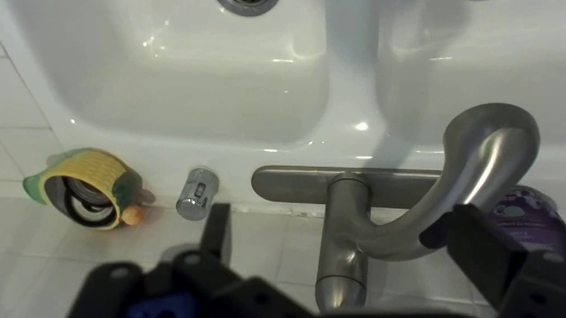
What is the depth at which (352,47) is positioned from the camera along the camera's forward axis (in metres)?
0.455

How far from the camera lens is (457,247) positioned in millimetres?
157

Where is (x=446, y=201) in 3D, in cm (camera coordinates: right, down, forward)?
(10.2, 2.7, 26.0)

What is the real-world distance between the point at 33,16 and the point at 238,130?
0.291 m

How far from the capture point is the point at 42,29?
51.8cm

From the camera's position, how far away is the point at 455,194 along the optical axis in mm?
256

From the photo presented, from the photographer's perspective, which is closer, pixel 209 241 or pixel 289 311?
pixel 289 311

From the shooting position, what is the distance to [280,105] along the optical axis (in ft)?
1.899

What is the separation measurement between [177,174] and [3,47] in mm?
268

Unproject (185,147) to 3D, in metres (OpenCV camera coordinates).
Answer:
(-0.129, -0.015, 0.540)

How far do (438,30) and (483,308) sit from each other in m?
0.375

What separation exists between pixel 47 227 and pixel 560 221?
26.77 inches

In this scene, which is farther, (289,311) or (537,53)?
(537,53)

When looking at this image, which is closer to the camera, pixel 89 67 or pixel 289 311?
pixel 289 311

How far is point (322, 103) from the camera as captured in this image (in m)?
0.503

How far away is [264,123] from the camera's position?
1.809ft

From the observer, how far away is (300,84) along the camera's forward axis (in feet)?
2.006

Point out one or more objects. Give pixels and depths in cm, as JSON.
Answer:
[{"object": "chrome cap", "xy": [197, 193], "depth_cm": 51.8}, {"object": "tap", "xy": [345, 226], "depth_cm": 42.1}, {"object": "yellow holder", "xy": [91, 177], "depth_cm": 51.9}]
